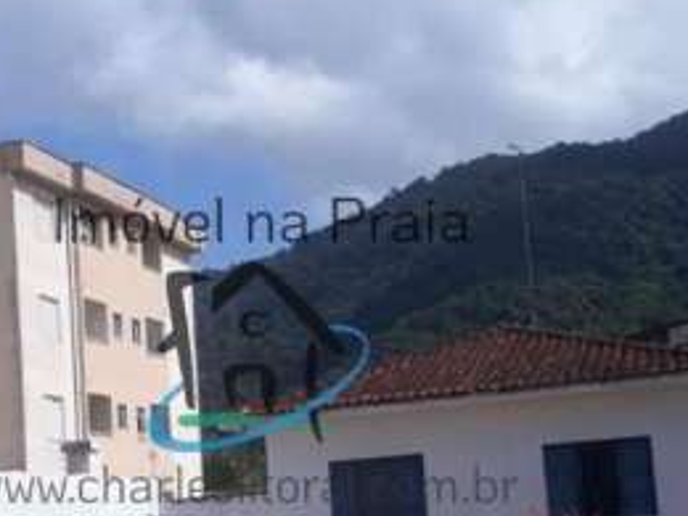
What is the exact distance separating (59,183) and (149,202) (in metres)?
6.53

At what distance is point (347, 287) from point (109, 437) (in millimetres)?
12385

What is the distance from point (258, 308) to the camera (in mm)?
33573

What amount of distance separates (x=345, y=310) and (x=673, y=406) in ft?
105

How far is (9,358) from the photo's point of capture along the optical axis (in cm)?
4432

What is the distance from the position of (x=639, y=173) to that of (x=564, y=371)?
162 ft

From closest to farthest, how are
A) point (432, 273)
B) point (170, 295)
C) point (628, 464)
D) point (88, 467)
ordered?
point (628, 464)
point (88, 467)
point (170, 295)
point (432, 273)

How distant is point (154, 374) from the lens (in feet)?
175

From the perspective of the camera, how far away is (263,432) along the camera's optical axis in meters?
26.3

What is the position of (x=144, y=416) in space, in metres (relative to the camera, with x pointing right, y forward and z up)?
(-6.80, 52.33, -5.39)

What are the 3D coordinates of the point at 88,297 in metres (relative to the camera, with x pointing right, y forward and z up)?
(-8.18, 49.44, -1.26)

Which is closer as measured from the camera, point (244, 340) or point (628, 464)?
point (628, 464)

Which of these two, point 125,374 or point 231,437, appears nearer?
point 231,437

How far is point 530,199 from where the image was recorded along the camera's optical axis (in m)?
64.8

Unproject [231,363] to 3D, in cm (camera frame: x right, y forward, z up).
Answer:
(-244, 3347, -229)

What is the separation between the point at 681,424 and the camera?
23268mm

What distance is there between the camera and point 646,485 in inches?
919

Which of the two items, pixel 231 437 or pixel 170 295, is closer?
pixel 231 437

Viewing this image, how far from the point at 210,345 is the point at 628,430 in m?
18.3

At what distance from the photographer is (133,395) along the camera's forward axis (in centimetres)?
5157

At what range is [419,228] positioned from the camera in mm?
30178

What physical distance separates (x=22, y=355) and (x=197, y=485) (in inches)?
350

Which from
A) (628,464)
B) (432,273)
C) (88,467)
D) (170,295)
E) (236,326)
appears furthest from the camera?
(432,273)
